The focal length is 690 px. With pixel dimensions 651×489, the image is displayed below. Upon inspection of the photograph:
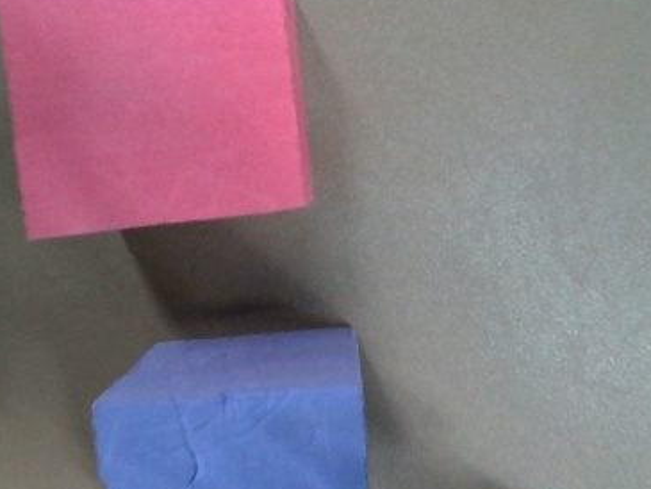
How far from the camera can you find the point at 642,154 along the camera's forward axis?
0.198 m

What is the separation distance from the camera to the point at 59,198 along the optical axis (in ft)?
0.460

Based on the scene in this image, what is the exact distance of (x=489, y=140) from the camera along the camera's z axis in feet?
0.649

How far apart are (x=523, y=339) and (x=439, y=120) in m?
0.068

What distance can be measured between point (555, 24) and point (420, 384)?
0.109 metres

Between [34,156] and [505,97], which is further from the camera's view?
[505,97]

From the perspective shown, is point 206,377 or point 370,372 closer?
point 206,377

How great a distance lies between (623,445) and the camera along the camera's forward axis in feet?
0.676

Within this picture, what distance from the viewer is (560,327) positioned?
203mm

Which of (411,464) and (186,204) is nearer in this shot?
(186,204)

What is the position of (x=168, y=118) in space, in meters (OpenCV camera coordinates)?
(-0.032, -0.025, 0.139)

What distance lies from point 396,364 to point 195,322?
2.40 inches

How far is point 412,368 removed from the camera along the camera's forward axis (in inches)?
8.03

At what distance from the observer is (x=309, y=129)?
0.198 meters

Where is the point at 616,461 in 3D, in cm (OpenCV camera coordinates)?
(8.7, 6.5, 20.7)

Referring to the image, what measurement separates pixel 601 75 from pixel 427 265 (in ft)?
0.233

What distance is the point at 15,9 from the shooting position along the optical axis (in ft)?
0.450

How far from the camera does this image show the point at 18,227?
0.656 feet

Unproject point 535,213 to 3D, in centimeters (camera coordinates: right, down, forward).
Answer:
(6.0, -0.9, 20.0)

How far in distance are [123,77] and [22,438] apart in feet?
0.415

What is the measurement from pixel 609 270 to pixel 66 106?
0.498 ft
